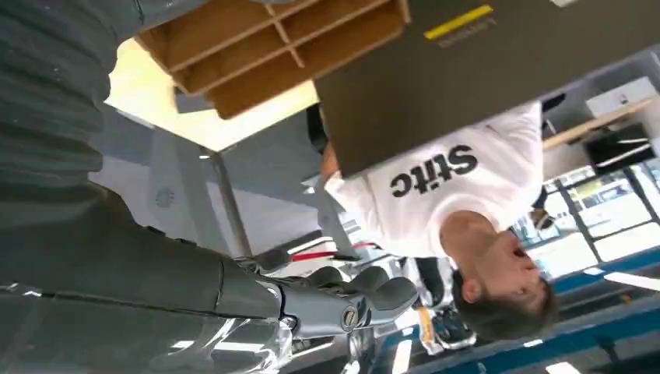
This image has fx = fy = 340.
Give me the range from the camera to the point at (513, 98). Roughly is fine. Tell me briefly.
The camera is 298 mm from the point at (513, 98).

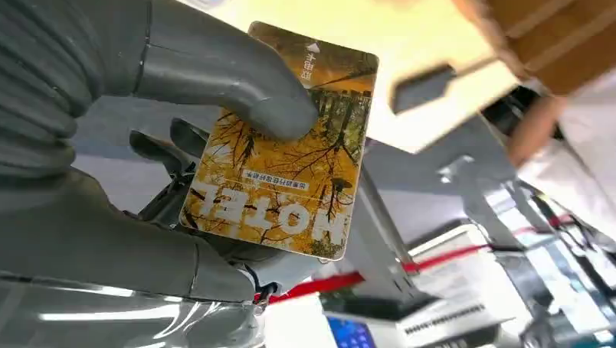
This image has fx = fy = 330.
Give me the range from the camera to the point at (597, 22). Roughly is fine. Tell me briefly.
The camera is 174 mm from the point at (597, 22).

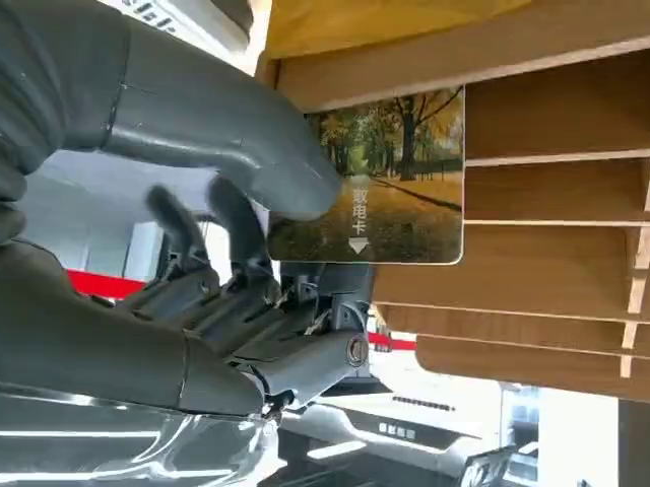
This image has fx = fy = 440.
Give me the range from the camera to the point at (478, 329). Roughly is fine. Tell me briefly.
The camera is 208 mm from the point at (478, 329).

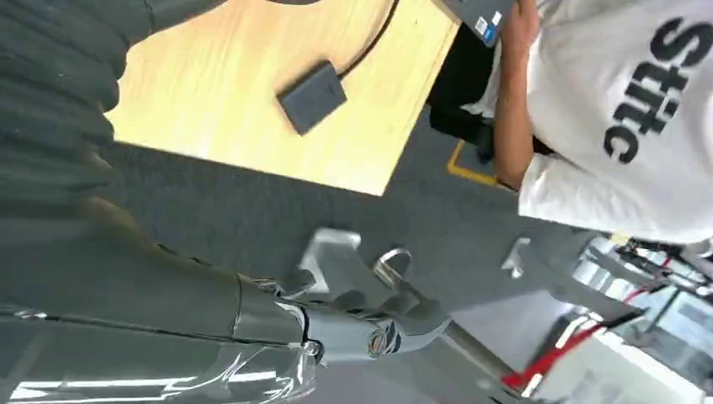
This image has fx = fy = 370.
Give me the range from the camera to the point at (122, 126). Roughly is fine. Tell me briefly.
The camera is 302 mm from the point at (122, 126).

